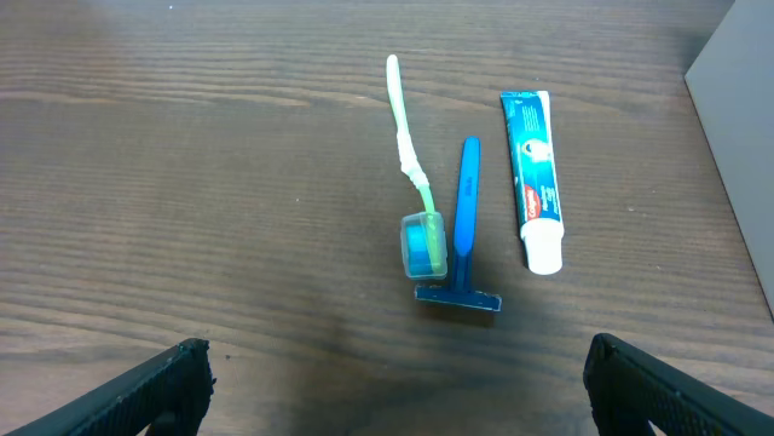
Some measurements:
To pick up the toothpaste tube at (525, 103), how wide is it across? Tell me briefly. Best guess: 2.1 cm.
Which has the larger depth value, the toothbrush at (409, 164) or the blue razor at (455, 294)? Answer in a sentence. The toothbrush is further.
